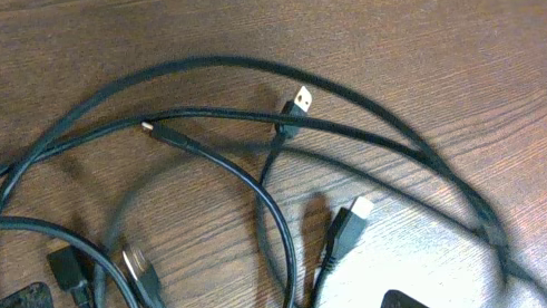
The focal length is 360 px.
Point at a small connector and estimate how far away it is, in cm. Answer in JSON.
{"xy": [348, 227], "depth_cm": 23.2}
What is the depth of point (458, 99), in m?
0.306
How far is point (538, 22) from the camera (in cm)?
36.2
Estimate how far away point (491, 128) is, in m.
0.320
